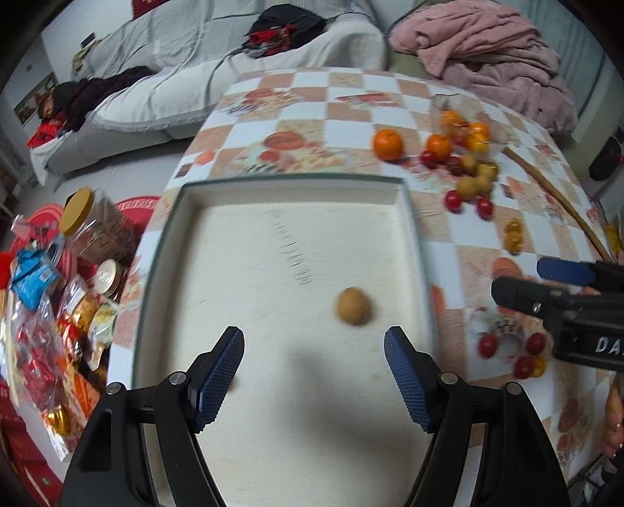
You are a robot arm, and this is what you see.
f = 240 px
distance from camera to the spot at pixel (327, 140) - 0.269 metres
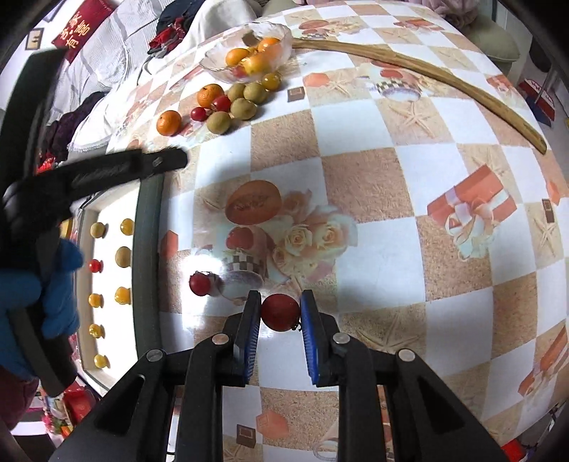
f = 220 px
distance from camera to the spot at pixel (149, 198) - 0.213 metres
